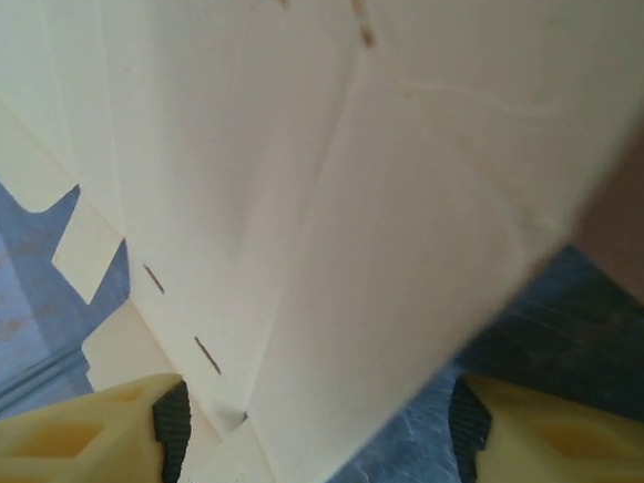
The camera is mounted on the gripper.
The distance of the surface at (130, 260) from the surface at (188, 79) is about 0.129 m.
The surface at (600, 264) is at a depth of 0.068 m.
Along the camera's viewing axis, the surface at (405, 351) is 0.103 m out.
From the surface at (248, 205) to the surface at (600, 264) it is 0.087 m.
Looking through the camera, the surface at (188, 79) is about 0.117 m away.
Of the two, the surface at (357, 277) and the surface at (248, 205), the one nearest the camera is the surface at (357, 277).
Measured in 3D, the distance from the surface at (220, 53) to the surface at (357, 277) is 0.064 m.
